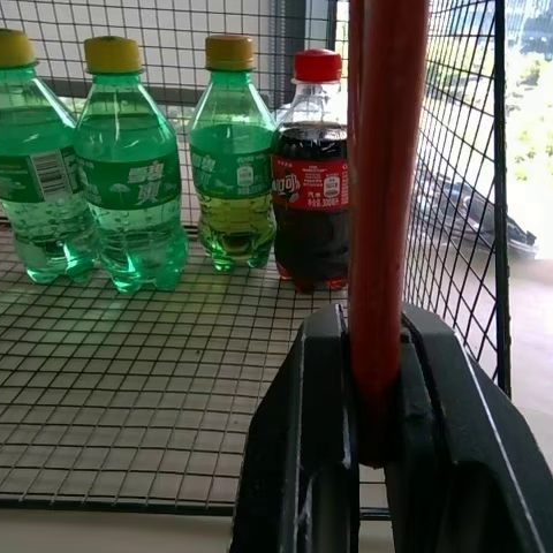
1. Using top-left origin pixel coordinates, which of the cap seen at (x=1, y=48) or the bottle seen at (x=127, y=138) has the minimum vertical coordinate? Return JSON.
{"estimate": "the cap"}
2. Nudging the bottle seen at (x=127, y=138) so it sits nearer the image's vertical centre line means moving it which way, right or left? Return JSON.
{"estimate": "right"}
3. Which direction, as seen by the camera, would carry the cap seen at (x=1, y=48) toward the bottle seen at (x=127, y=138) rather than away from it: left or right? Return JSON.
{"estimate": "right"}
